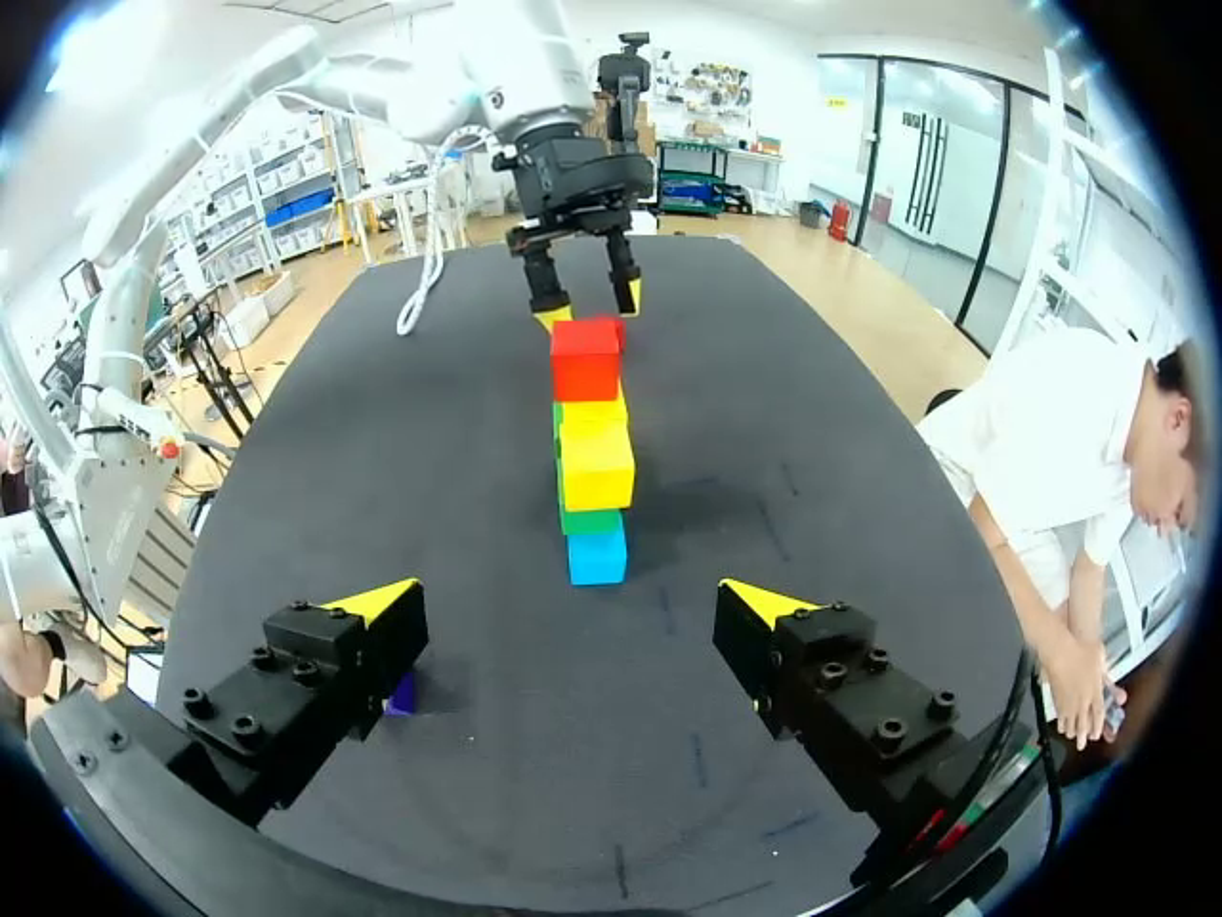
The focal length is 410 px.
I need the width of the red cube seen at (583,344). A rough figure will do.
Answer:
Approx. 3 centimeters
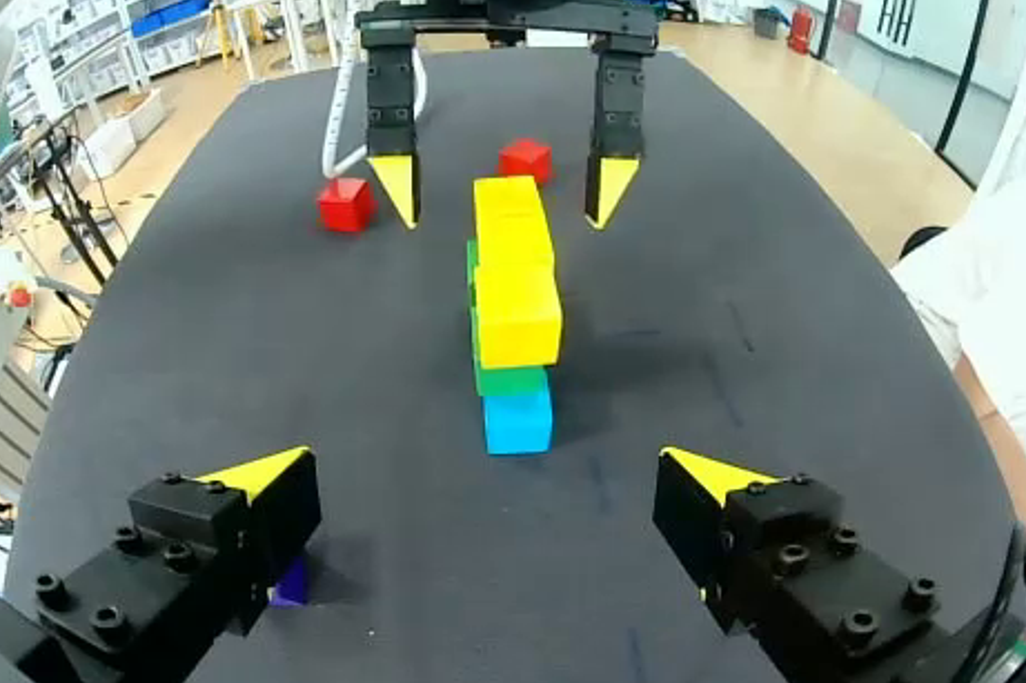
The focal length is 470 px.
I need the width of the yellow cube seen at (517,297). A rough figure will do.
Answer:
Approx. 3 centimeters
